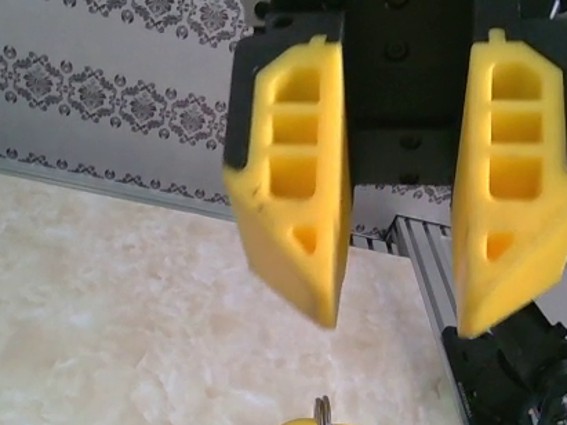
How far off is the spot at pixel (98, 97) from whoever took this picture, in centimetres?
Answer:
67.8 centimetres
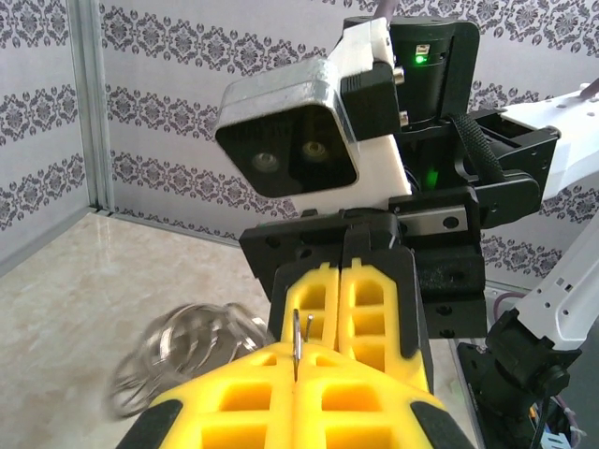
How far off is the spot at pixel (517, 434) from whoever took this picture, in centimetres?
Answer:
45.9 centimetres
